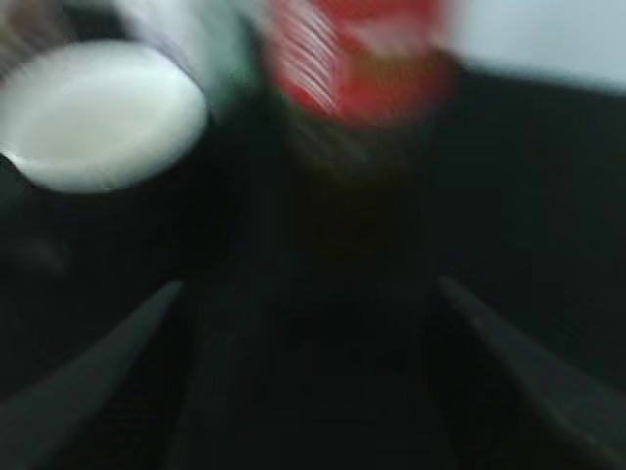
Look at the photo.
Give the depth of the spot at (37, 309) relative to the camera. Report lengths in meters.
0.305
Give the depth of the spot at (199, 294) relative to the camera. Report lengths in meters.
0.305
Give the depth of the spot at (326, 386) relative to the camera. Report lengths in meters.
0.264
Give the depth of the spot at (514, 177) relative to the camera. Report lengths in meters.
0.338
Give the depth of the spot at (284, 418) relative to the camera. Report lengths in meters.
0.256
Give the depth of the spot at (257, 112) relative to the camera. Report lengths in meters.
0.402
